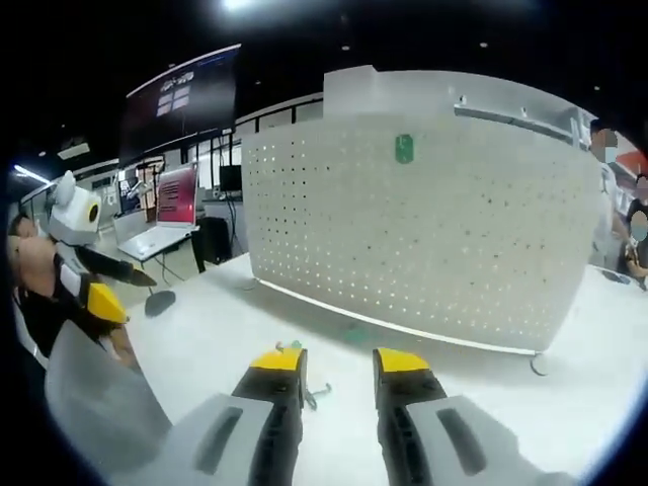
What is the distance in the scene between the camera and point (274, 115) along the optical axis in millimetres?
3765

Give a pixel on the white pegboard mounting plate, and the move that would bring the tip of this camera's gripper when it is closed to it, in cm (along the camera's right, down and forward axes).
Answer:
(425,233), offset (12.0, -7.9, 17.1)

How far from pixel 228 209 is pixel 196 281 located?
2238 mm

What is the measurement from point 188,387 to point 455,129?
54.3 cm

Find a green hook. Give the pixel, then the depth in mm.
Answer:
[404,149], 274 mm

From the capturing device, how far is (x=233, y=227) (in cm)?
242.4

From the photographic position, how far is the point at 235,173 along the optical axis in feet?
8.418

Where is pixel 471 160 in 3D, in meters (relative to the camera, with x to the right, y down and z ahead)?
(0.182, -0.121, 0.232)

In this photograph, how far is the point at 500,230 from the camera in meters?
0.239

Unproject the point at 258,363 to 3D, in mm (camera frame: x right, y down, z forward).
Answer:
(-34, 50, 79)

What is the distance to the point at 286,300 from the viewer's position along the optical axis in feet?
1.543

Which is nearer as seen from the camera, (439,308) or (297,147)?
(439,308)

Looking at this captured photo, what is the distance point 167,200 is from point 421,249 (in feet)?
3.063

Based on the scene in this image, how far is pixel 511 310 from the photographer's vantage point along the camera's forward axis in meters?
0.255

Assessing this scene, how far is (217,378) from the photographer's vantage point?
250mm

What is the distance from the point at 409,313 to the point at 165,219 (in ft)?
3.107

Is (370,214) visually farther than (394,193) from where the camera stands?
Yes

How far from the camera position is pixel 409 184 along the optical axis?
0.288 metres

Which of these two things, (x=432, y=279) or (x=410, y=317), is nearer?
(x=432, y=279)
